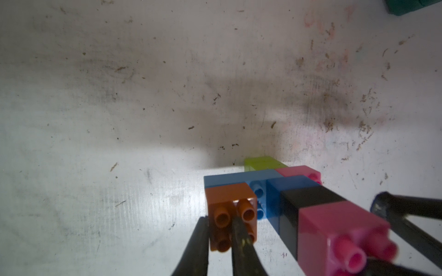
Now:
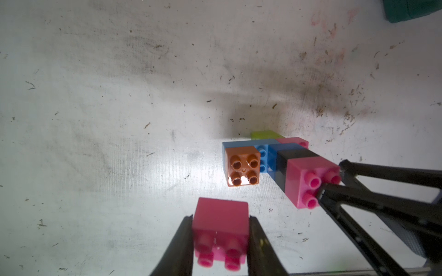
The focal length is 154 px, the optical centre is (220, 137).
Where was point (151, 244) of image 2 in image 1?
out of view
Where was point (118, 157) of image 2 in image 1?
[78, 212]
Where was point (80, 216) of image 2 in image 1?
out of view
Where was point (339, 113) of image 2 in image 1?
[352, 124]
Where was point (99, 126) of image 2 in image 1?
[49, 175]
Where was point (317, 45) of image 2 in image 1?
[315, 49]
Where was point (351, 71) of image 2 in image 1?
[359, 74]
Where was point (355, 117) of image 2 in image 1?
[372, 127]
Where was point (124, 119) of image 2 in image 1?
[83, 163]
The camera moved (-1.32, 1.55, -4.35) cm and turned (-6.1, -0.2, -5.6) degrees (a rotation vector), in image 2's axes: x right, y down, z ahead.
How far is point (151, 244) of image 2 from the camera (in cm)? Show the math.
Same point in image 1: out of view, so can't triangulate
Depth by eye ≈ 24.5 cm
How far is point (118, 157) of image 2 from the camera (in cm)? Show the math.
Same point in image 1: (78, 212)
Lens distortion: small, but non-square pixels can throw off triangulation
Depth by eye ≈ 20.5 cm
